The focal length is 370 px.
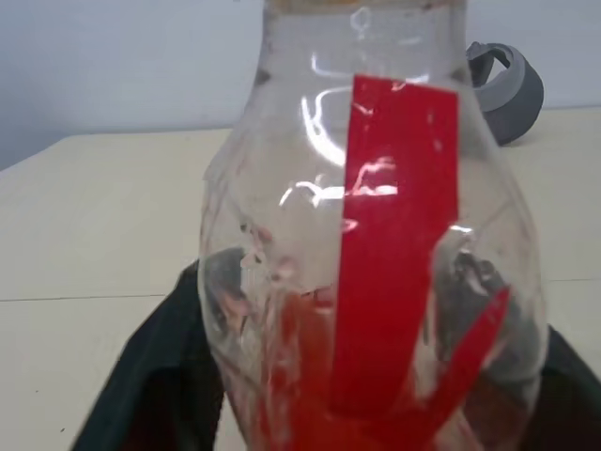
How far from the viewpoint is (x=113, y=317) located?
229mm

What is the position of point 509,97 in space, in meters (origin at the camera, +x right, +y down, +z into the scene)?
(0.197, -0.126, 0.347)

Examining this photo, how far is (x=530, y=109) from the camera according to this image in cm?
35.6

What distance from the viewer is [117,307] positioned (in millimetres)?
237

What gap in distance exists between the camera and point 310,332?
0.209ft

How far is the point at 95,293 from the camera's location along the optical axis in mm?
252

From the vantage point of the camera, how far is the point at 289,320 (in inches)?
2.62

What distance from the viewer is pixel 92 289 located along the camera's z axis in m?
0.257

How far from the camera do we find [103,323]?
22.4cm

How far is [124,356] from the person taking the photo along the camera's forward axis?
0.207ft

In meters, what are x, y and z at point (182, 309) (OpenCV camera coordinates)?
(-0.023, 0.015, 0.071)

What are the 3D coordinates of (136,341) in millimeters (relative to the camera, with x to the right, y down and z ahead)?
(-30, 20, 65)
